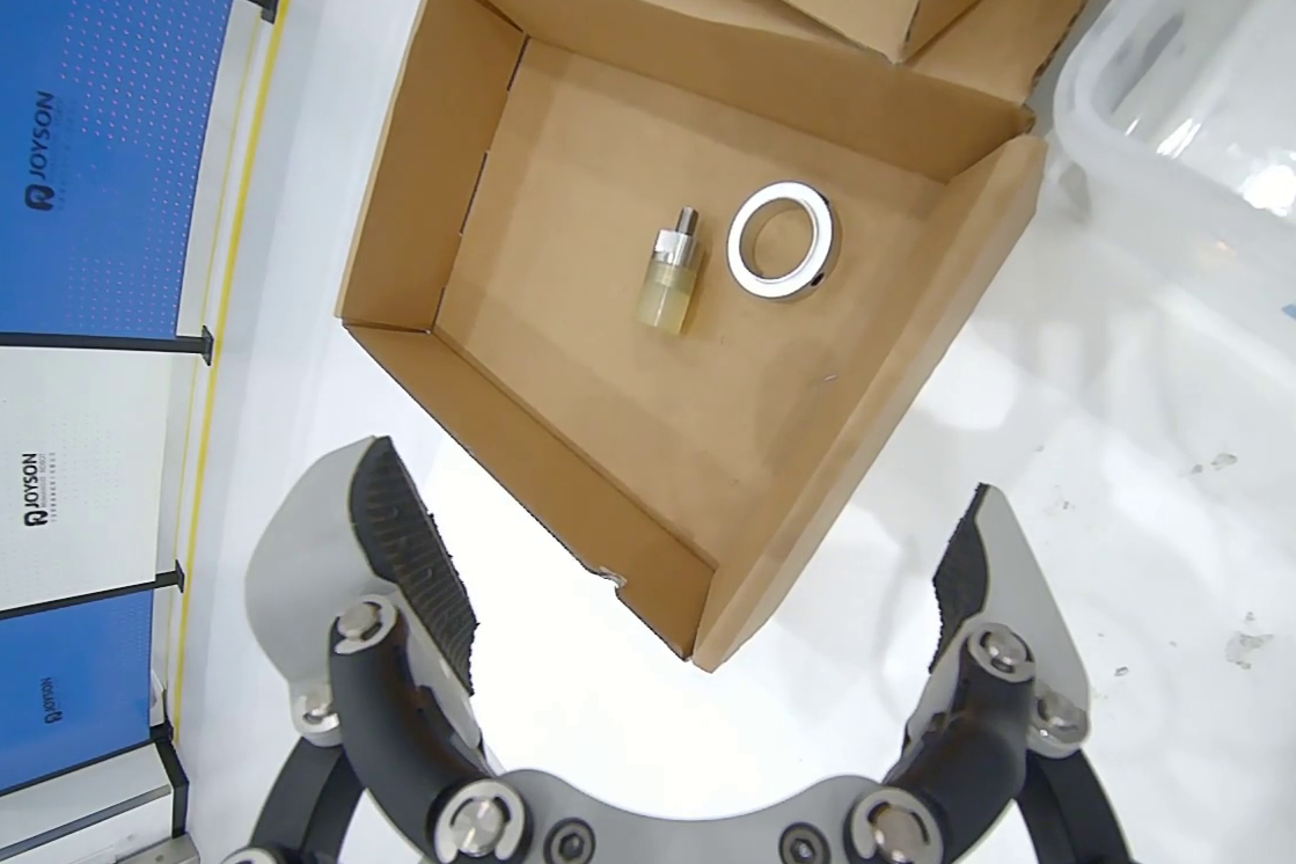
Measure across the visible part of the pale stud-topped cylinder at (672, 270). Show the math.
Real span ≈ 6.1 cm
Endpoints: (657, 329), (689, 207)
Span in pixels = √((689 − 657)² + (329 − 207)²) = 126 px
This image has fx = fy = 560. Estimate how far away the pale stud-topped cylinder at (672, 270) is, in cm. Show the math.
Distance from the camera = focal length × real span ÷ span in pixels = 560 × 6.1 ÷ 126 = 27.1 cm
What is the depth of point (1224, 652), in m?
0.181
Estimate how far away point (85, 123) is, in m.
1.439
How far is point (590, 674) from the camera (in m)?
0.349
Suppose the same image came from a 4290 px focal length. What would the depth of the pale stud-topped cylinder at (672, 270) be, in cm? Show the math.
Distance from the camera = focal length × real span ÷ span in pixels = 4290 × 6.1 ÷ 126 = 207.7 cm
